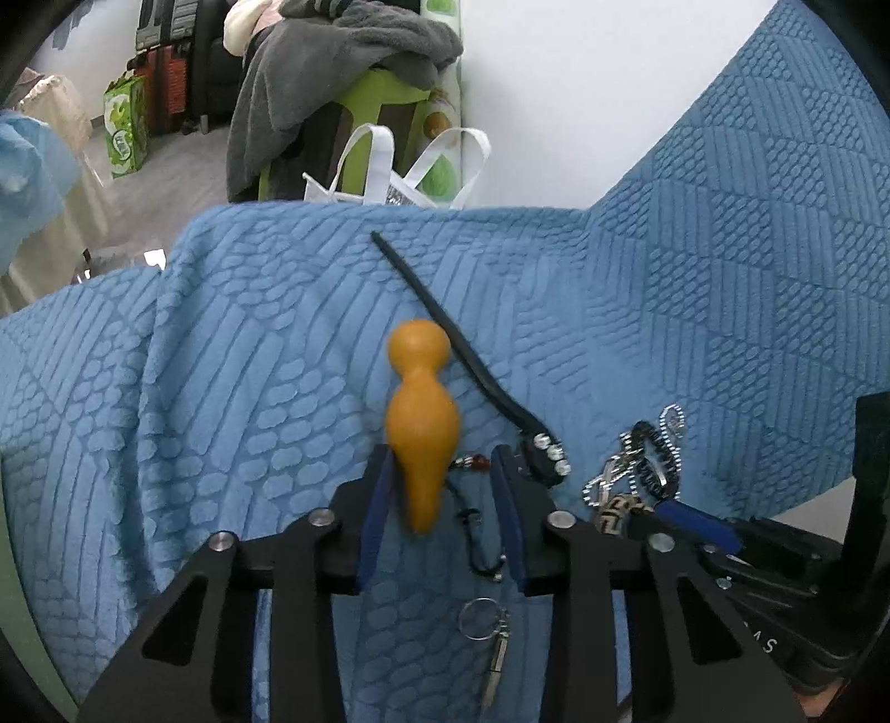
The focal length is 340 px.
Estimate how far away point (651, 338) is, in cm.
24.6
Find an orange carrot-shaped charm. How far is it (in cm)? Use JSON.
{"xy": [421, 422], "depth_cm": 11.9}
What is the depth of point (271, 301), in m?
0.150
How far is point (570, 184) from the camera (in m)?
0.427
